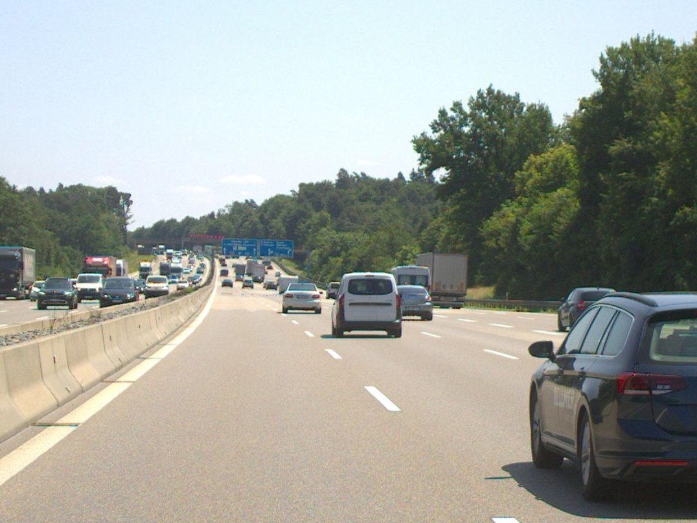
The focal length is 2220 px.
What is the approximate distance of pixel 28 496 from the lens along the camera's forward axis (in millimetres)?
15995

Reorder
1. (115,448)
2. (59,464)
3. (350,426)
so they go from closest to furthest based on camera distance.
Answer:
(59,464) → (115,448) → (350,426)

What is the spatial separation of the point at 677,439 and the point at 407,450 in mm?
7309

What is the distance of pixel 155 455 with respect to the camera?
19667 millimetres

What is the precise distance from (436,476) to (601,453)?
2.47 metres

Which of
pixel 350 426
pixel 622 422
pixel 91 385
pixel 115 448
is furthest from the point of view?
pixel 91 385

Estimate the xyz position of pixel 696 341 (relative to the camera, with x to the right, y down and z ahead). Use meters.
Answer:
(2.09, 0.48, 13.39)

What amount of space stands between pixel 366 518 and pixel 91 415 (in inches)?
436

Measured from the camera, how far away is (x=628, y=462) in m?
14.2

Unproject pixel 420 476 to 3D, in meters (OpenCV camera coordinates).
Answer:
(0.57, 1.69, 17.55)

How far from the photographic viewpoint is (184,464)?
1876cm

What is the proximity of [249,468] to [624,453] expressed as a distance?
4.70 metres

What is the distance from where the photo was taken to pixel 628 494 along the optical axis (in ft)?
46.0

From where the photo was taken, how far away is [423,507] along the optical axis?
49.9 ft

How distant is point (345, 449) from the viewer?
2042cm

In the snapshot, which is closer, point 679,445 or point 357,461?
point 679,445

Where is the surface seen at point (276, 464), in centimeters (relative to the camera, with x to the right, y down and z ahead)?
(-60, 171, 1876)

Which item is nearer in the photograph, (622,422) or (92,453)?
(622,422)

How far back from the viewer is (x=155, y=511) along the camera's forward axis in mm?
14871

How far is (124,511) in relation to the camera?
14.8 m

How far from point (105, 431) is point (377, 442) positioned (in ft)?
9.92

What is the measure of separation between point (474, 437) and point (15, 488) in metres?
6.64

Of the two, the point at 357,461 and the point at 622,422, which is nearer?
the point at 622,422
